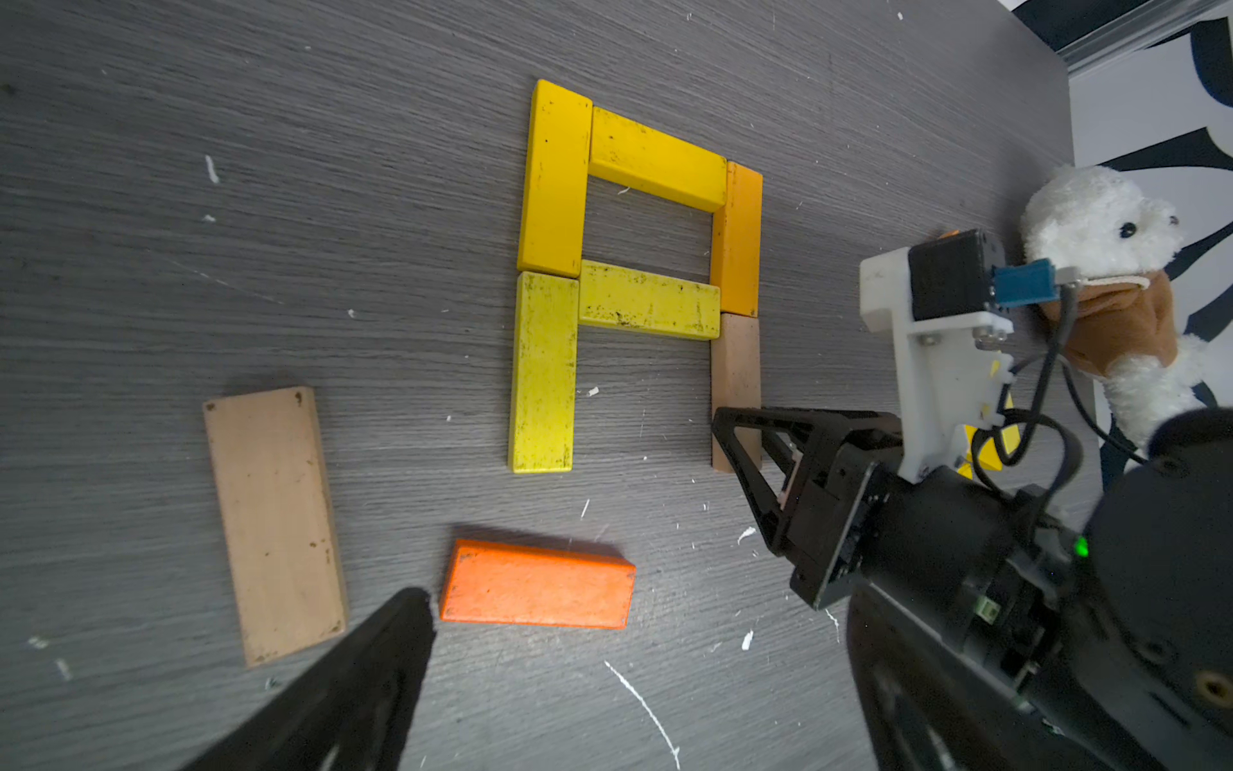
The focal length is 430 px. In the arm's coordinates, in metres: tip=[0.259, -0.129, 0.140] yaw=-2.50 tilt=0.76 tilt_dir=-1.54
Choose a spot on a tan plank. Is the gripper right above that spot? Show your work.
Tan plank: pixel (263, 429)
Going straight down, the gripper lands at: (502, 518)
Gap right in the image ≈ -0.089 m
Gap up in the image ≈ 0.039 m
Image right, in the arm's axes = (cos(yaw), sin(yaw)) = (cos(-2.50), sin(-2.50)) = (-0.801, -0.598)
Image up, in the arm's axes = (-sin(yaw), cos(yaw)) = (0.598, -0.801)
Move = gap right · image right + gap up · image up = -0.089 · (-0.801, -0.598) + 0.039 · (0.598, -0.801) = (0.095, 0.022) m
New position = tip + move = (0.259, -0.129) + (0.095, 0.022) = (0.354, -0.107) m
Distance to move = √(0.095² + 0.022²) = 0.098 m
Lined up (within 0.02 m)? 0.098 ≥ 0.02, so no
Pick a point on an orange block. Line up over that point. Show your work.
Orange block: pixel (511, 584)
Going straight down, the gripper lands at: (502, 518)
Gap right in the image ≈ 0.002 m
Gap up in the image ≈ -0.025 m
Image right, in the arm's axes = (cos(yaw), sin(yaw)) = (cos(-2.50), sin(-2.50)) = (-0.801, -0.598)
Image up, in the arm's axes = (-sin(yaw), cos(yaw)) = (0.598, -0.801)
Move = gap right · image right + gap up · image up = 0.002 · (-0.801, -0.598) + (-0.025) · (0.598, -0.801) = (-0.017, 0.019) m
New position = tip + move = (0.259, -0.129) + (-0.017, 0.019) = (0.242, -0.110) m
Distance to move = √((-0.017)² + 0.019²) = 0.025 m
Lined up before the move (within 0.02 m)? 0.025 ≥ 0.02, so no
